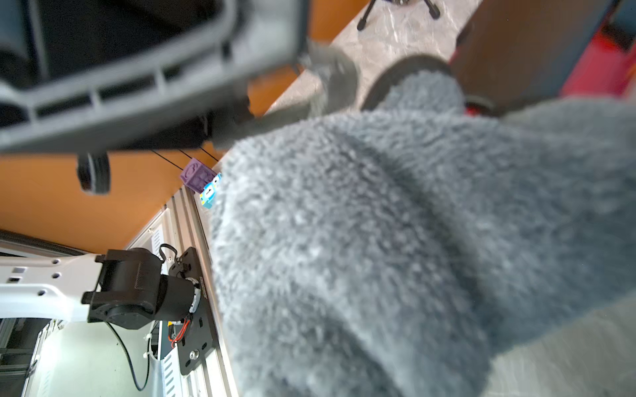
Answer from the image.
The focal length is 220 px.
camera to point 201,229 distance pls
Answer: around 480 mm
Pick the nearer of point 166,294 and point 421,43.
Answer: point 166,294
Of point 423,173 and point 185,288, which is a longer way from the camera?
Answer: point 185,288
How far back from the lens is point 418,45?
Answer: around 407 mm
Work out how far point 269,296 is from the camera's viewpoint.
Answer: around 49 mm
